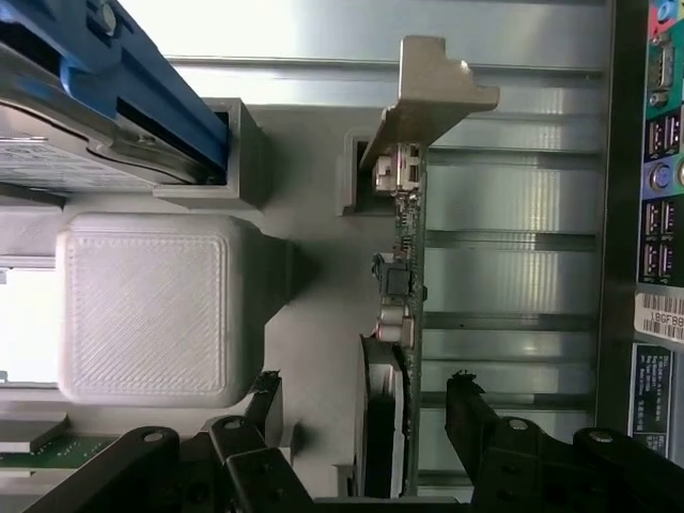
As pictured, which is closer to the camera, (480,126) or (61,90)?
(61,90)

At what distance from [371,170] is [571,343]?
133mm

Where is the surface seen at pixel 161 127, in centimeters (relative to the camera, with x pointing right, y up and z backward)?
(-4.5, 3.4, -10.6)

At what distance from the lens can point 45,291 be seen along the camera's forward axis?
18.4 centimetres

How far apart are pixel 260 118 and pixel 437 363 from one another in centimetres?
14.7

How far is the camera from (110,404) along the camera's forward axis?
0.196 feet

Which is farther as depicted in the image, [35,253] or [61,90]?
[35,253]

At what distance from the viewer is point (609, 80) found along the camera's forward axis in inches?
7.38

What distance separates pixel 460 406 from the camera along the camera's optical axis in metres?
0.130

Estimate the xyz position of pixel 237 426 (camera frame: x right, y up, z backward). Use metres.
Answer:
(-0.025, -0.040, -0.101)

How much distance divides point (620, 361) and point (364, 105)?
0.552 ft

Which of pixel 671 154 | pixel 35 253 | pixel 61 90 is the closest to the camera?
pixel 61 90

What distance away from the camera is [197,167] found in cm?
14.6

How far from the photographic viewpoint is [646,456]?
0.287 feet

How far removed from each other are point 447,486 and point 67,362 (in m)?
0.202

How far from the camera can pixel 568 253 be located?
203mm

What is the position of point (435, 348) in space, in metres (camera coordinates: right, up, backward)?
(0.046, -0.043, -0.207)

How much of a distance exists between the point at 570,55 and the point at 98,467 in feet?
0.791

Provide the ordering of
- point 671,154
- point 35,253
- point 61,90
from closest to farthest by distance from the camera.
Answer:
1. point 61,90
2. point 671,154
3. point 35,253

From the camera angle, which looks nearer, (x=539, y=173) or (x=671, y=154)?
(x=671, y=154)

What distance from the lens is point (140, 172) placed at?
13.5 centimetres

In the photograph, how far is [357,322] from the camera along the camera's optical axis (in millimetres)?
201

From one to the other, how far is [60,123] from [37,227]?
143mm
